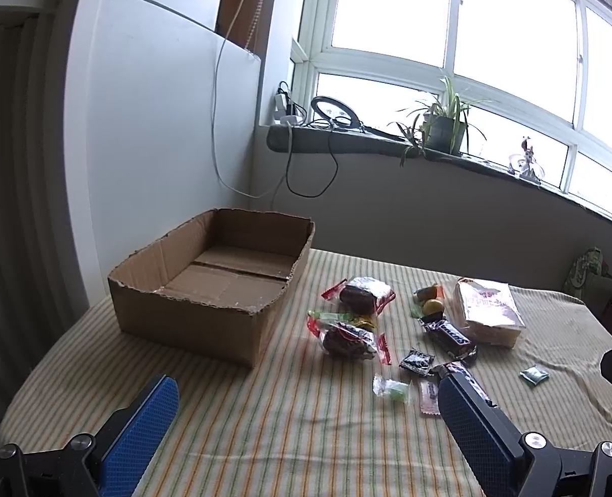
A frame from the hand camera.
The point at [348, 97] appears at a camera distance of 1.458 metres.
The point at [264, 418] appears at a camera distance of 0.203 metres.
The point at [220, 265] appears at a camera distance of 0.418 metres.
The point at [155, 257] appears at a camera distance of 0.339 metres.
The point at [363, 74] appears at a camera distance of 1.379 metres.
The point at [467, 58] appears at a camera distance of 1.267 metres.
